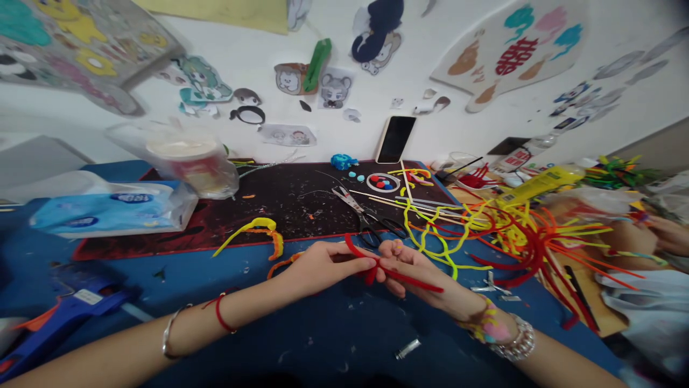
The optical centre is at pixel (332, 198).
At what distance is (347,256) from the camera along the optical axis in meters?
0.239

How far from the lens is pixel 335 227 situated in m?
0.332

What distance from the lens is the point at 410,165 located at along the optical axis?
0.546m

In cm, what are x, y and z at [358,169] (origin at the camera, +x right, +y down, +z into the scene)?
(7.5, -10.9, 48.3)

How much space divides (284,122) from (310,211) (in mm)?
280

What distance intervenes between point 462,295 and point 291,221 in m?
0.280

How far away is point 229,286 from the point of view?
0.236 meters

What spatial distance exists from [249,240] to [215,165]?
0.558 ft

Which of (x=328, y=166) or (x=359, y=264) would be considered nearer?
(x=359, y=264)

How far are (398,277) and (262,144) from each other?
474 millimetres

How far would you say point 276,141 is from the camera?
0.440 meters

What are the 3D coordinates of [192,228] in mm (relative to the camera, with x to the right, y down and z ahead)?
(-237, 68, 289)

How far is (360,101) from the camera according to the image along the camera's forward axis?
0.383 m

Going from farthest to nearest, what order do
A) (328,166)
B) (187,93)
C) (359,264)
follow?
(328,166) > (187,93) > (359,264)

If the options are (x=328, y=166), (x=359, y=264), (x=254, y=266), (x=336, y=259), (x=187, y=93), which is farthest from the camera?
(x=328, y=166)

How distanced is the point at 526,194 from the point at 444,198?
10.91 inches

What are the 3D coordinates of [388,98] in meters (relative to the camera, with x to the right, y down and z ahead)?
(0.130, -0.301, 0.387)

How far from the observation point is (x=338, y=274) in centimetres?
18.4

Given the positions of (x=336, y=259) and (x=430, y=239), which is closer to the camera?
(x=336, y=259)

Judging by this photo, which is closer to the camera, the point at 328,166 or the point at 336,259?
the point at 336,259

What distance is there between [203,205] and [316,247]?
261 millimetres

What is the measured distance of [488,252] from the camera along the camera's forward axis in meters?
0.345

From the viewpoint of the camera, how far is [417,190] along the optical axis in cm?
44.8
